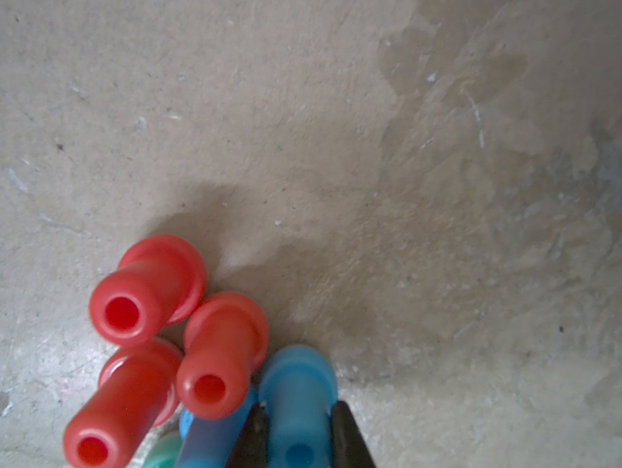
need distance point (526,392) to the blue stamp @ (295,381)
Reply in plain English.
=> Best guess: 0.094m.
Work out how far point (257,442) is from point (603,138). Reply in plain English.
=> My estimate is 0.143m.
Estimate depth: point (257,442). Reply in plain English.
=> I'd estimate 0.078m.
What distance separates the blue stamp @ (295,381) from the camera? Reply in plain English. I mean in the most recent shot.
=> Its depth is about 0.097m.
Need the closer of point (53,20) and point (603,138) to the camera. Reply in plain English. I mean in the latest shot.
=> Point (53,20) is nearer.
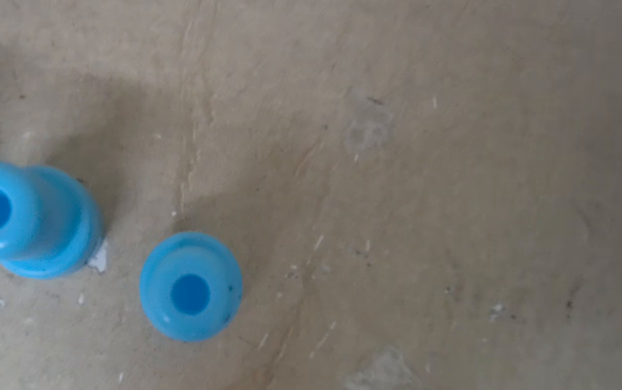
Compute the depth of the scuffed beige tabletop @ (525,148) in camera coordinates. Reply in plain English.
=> Somewhere near 0.149m.
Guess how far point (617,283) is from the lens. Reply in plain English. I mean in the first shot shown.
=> Around 0.126m.
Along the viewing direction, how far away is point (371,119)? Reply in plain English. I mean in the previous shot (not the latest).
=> I'd estimate 0.108m.
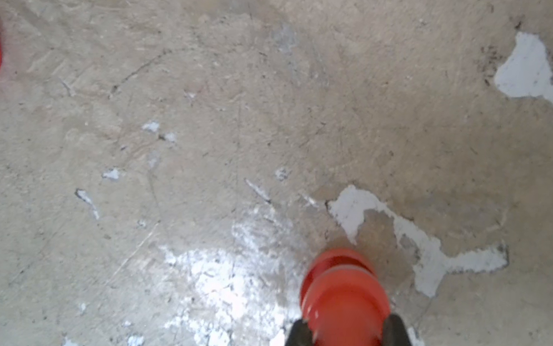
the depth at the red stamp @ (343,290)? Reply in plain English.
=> Depth: 0.104m.
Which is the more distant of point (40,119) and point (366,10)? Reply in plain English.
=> The more distant is point (40,119).
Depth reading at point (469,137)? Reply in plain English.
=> 0.117m from the camera.
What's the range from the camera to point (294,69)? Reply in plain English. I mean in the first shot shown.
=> The depth is 0.104m.
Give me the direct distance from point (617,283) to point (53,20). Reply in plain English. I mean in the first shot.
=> My estimate is 0.208m.
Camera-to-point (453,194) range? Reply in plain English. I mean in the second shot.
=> I'd say 0.140m.
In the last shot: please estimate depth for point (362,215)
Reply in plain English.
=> The camera is 0.126m from point (362,215).
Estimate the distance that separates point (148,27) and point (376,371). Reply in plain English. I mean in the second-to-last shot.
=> Just about 0.114m.
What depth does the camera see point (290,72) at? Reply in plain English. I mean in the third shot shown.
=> Point (290,72) sits about 0.124m away.
